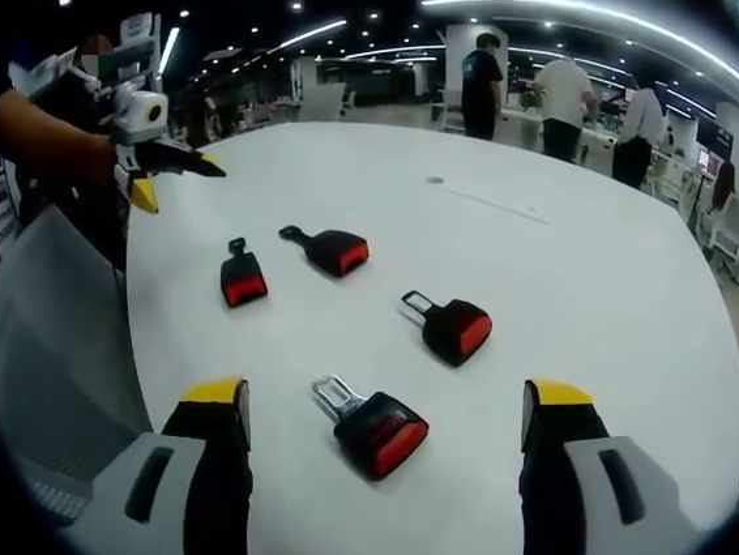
Comparing the surface at <270, 101> with the surface at <427, 430>, the nearer to the camera is the surface at <427, 430>.
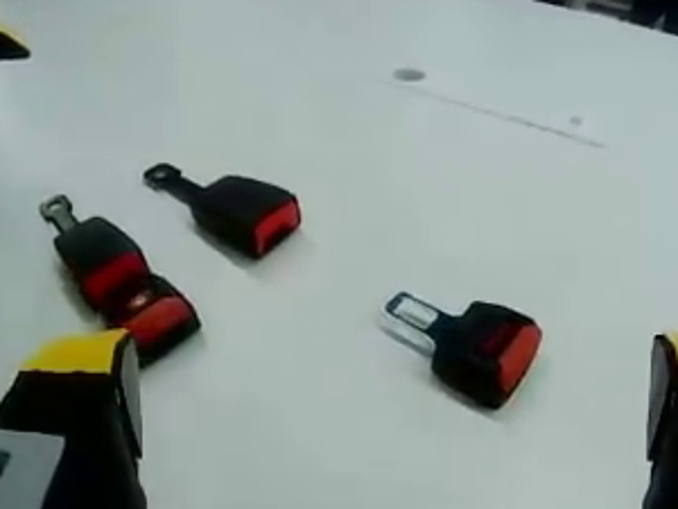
Comparing the surface at <125, 238> with the surface at <450, 105>, the nearer to the camera is the surface at <125, 238>.
